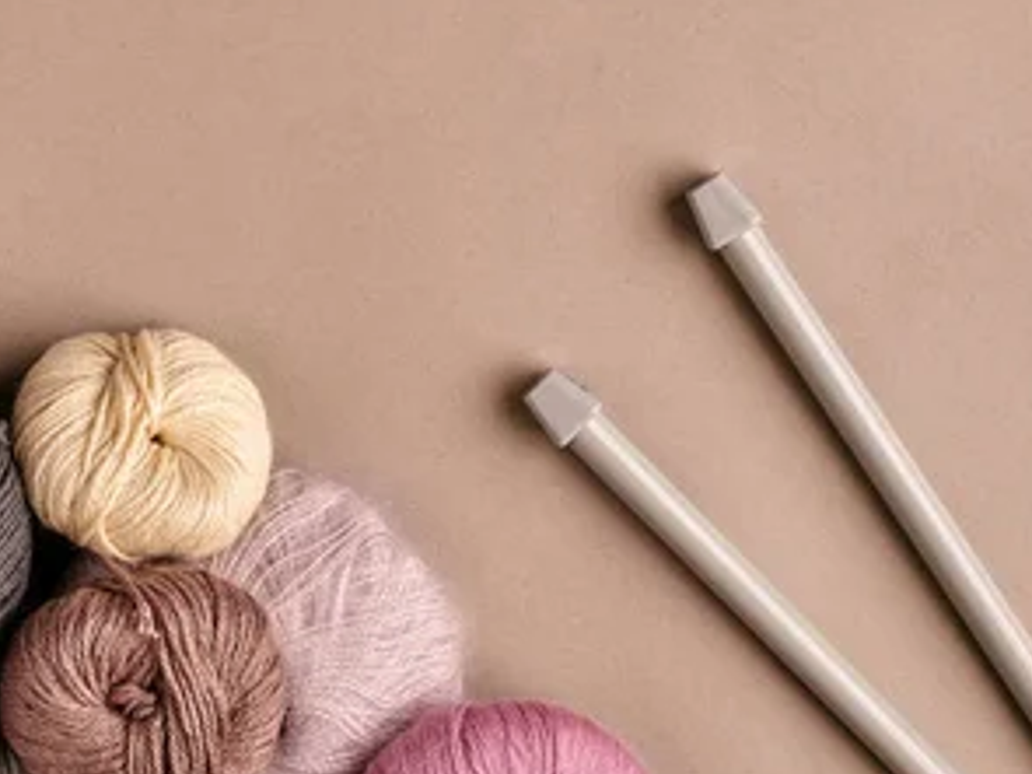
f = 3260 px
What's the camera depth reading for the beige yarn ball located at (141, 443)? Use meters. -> ~0.778 meters
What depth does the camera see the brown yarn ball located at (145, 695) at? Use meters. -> ~0.765 meters
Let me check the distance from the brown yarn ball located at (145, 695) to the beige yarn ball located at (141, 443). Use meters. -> ~0.060 meters
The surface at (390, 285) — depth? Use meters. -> ~0.817 meters
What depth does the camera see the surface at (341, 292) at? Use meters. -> ~0.818 meters
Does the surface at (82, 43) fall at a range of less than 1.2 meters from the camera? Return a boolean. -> true
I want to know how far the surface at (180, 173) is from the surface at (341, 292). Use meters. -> ~0.050 meters
